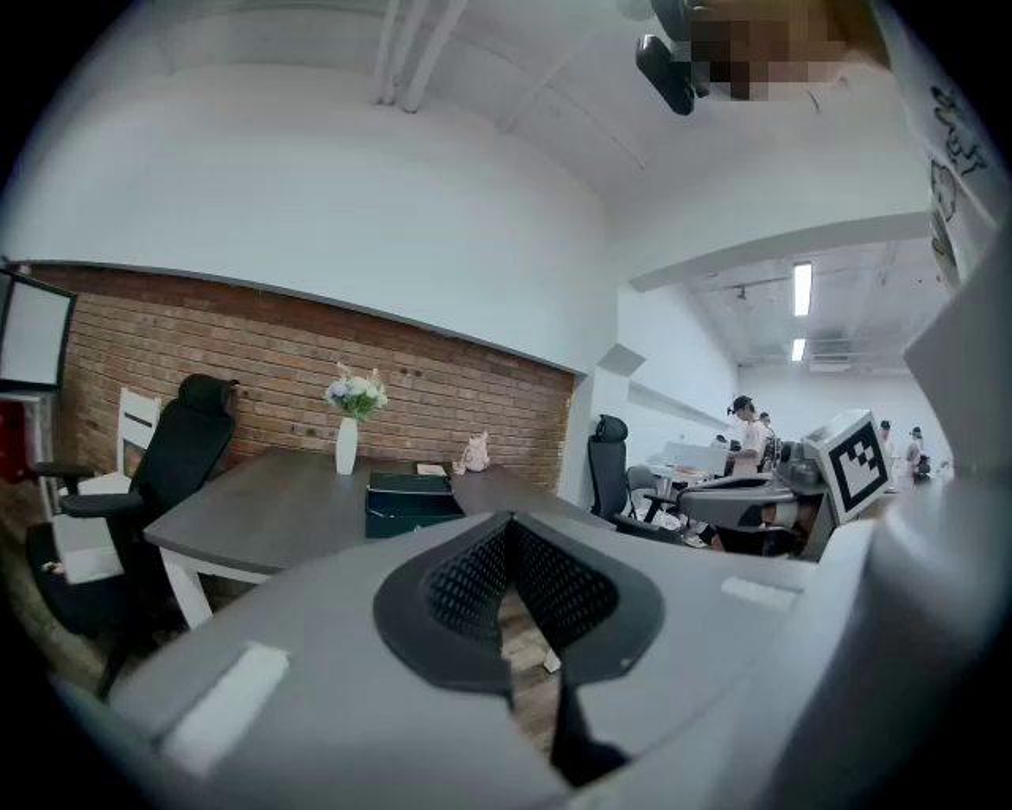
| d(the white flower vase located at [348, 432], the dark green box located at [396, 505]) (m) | 0.370 |
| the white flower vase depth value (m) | 0.776 |
